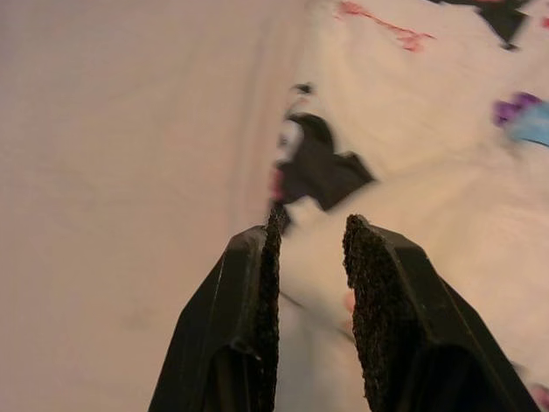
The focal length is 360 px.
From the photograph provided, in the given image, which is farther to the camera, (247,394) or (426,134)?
(426,134)

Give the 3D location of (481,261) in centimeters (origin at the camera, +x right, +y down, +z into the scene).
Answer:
(15.4, 4.2, 26.1)

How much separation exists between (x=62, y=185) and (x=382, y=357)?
0.478 m

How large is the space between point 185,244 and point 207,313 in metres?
0.339

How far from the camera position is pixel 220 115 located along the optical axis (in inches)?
19.35

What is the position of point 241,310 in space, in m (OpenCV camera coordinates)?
(-0.006, 0.019, 0.065)

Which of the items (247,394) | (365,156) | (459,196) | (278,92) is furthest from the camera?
(278,92)

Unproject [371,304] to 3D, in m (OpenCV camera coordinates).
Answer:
(0.023, 0.023, 0.084)

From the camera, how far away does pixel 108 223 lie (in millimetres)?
415

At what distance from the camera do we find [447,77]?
0.428 metres

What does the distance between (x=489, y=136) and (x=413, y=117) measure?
8.1cm

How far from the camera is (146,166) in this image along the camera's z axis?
0.454 metres

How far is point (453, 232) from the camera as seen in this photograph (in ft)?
0.900

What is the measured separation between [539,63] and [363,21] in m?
0.227

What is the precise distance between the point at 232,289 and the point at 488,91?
455mm

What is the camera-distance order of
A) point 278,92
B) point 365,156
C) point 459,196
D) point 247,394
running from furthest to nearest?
point 278,92, point 365,156, point 459,196, point 247,394

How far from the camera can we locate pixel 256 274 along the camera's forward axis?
0.073m

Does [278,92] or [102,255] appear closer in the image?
[102,255]

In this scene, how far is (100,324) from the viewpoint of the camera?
35.7cm

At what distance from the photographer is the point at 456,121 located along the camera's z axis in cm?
39.1

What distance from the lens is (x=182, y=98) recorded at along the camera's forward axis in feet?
1.691

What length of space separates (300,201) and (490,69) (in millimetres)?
298

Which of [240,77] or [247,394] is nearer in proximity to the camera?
[247,394]
